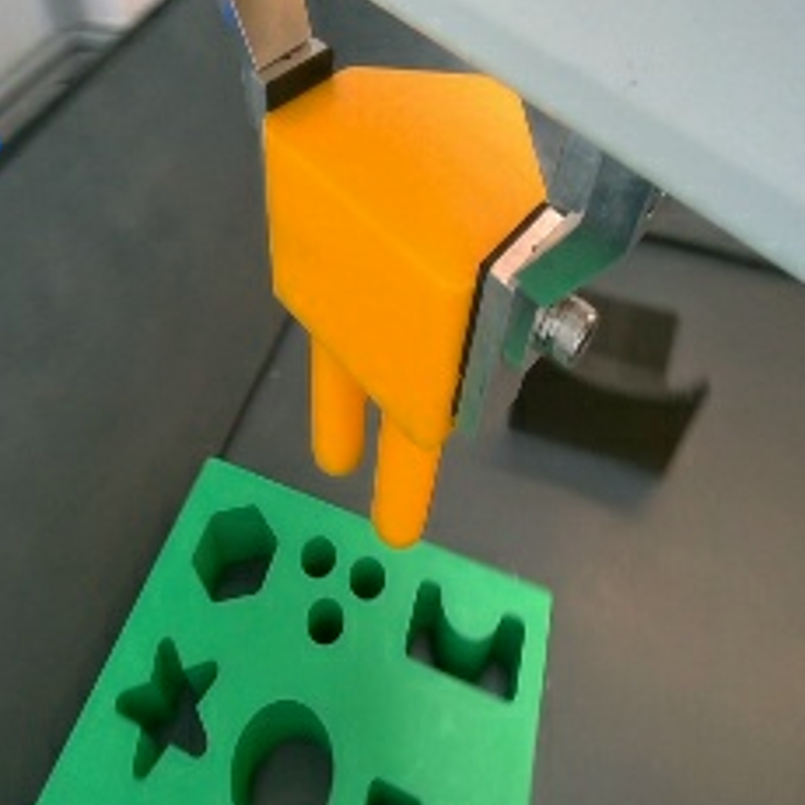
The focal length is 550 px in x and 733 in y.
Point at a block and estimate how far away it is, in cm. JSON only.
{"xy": [271, 621], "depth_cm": 31.7}
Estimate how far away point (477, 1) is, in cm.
7.7
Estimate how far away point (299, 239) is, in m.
0.144
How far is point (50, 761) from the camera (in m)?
0.319
